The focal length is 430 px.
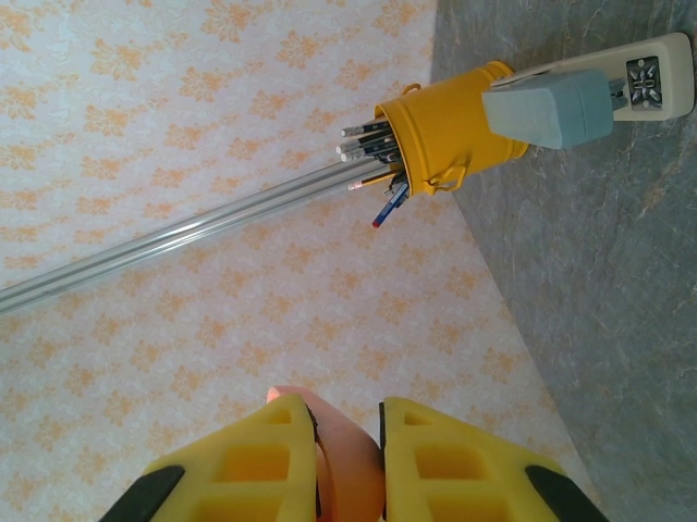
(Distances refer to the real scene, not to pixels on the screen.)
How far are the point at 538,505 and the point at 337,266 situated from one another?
0.695 m

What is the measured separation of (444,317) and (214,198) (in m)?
0.445

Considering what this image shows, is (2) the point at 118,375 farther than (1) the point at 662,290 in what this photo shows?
Yes

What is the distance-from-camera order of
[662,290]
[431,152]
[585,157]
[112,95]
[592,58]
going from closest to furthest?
[592,58]
[662,290]
[585,157]
[431,152]
[112,95]

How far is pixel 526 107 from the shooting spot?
24.0 centimetres

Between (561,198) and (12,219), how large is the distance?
0.721m

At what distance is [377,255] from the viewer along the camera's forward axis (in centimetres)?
74.4

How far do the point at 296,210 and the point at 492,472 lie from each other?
2.440 feet

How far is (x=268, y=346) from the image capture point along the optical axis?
71.8 cm

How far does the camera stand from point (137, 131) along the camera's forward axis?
544 mm

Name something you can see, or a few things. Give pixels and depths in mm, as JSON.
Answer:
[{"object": "case", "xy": [351, 469], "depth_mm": 77}]

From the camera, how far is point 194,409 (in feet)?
2.295

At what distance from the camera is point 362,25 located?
0.509 m

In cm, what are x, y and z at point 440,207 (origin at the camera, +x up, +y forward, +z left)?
(9.0, 75.8, -15.6)

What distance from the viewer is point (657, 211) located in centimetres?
25.9

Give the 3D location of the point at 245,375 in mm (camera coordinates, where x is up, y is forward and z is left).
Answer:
(-197, 707, 179)

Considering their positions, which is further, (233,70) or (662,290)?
(233,70)

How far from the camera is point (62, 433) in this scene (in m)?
0.713
